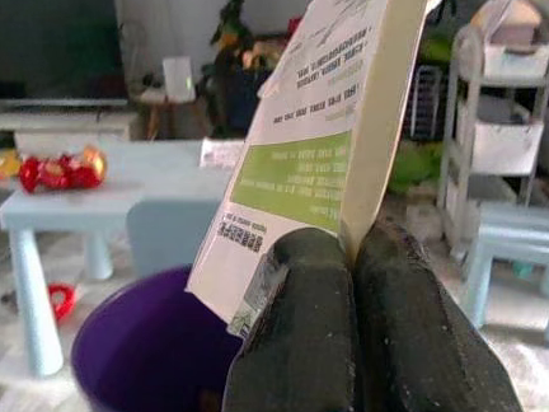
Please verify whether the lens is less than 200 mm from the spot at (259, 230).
Yep
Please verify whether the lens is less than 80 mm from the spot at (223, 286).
Nope
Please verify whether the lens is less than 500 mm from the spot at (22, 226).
Nope
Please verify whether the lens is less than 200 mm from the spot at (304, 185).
Yep
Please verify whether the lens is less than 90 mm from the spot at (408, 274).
Yep
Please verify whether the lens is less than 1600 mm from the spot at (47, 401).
Yep
